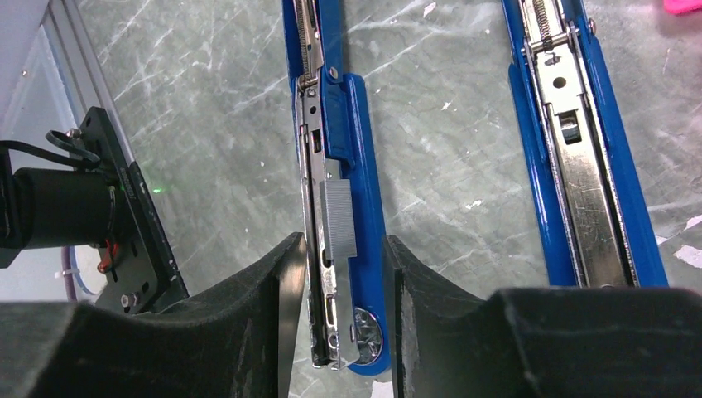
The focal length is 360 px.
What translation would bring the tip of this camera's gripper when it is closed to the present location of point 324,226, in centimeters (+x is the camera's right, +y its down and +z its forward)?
(-0.9, -0.5, 1.2)

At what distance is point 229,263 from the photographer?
0.797 feet

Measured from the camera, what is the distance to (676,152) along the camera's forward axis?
122mm

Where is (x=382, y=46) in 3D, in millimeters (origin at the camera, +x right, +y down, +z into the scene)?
(13, -77, 184)

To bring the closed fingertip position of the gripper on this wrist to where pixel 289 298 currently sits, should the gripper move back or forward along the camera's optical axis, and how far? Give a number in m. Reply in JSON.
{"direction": "back", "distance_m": 0.033}

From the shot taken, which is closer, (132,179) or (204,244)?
(204,244)

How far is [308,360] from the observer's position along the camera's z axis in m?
0.205

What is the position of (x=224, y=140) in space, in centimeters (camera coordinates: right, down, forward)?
(-9.2, -3.9, 24.9)

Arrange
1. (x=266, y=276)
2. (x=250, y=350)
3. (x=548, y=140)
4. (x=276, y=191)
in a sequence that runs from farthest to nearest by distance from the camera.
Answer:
1. (x=276, y=191)
2. (x=548, y=140)
3. (x=266, y=276)
4. (x=250, y=350)

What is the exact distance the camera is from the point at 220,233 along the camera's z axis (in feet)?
0.816

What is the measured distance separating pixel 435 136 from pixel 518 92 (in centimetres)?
4.0

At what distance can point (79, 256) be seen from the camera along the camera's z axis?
0.355m

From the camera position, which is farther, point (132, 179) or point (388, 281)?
point (132, 179)

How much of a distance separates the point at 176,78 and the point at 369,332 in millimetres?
245

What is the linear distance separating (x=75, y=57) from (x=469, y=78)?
431 mm

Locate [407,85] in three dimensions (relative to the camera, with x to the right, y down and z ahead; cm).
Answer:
(2.5, -5.5, 17.7)

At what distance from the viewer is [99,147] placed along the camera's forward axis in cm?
32.8

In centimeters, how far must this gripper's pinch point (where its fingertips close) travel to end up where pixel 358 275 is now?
3.3

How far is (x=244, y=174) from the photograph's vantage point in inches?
9.34

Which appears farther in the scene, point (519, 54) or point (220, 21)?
point (220, 21)

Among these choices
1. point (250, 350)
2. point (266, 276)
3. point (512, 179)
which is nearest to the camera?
point (250, 350)

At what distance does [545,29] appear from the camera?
0.402ft

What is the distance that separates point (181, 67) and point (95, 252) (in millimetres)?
197

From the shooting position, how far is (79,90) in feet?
1.229

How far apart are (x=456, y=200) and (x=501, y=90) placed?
0.051 metres

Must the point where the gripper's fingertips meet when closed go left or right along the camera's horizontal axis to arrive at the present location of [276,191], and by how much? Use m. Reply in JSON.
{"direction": "left", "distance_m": 0.044}

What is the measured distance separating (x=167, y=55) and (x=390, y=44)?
0.207 meters
